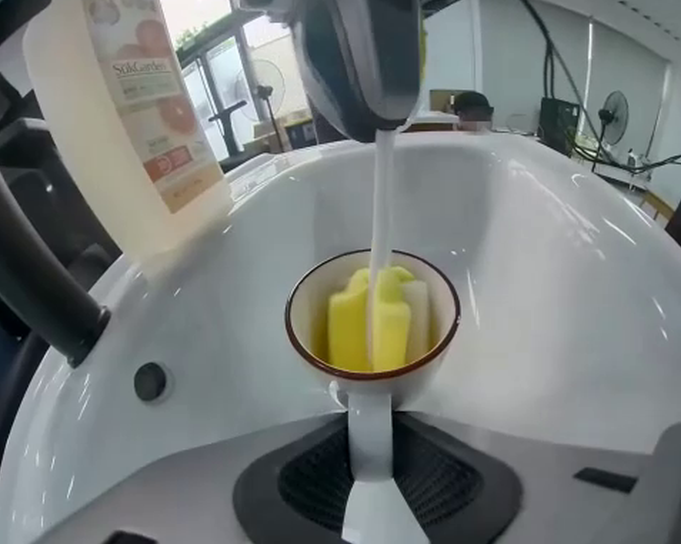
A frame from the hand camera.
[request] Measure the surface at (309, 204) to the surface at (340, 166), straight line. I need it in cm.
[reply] 6.1
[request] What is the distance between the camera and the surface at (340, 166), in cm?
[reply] 25.1
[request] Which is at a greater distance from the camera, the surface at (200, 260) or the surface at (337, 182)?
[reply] surface at (337, 182)
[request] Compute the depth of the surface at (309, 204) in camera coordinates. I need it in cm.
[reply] 24.4
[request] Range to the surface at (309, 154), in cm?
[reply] 27.9
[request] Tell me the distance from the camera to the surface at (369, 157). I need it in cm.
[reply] 24.6
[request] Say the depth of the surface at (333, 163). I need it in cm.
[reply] 25.0
